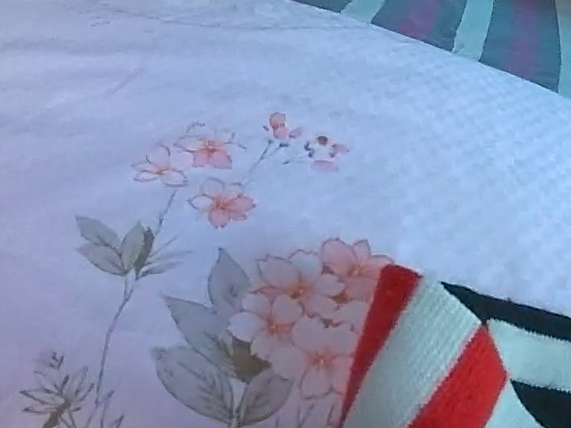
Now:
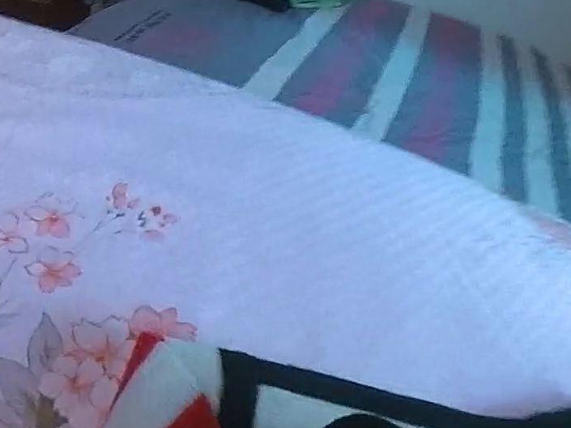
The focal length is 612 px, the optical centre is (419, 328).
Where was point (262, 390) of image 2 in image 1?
[493, 326]
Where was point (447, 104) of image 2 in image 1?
[529, 48]
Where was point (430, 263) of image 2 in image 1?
out of view
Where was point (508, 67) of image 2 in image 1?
out of view
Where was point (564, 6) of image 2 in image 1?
out of view
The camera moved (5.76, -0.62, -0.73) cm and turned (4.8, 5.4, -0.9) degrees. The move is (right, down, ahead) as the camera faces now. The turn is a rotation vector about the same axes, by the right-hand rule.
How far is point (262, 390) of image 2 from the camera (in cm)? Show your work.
Match in image 1: (493, 326)
Lens distortion: small
With the camera's turn undone = (493, 326) rotated by (-4.8, -5.4, 0.9) degrees = (435, 378)
Shift in x = 435 − 262 = 173 px
Pixels from centre = 435 − 419 = 16 px
Depth = (focal length × move right − pixels from centre × move ahead) / shift = (612 × 5.76 − 16 × (-0.73)) / 173 = (3525.12 − (-11.68)) / 173 = 3536.8 / 173 = 20.4 cm
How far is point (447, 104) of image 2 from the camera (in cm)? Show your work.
Match in image 1: (529, 48)
Lens distortion: too large to triangulate
Estimated depth ≈ 108.6 cm
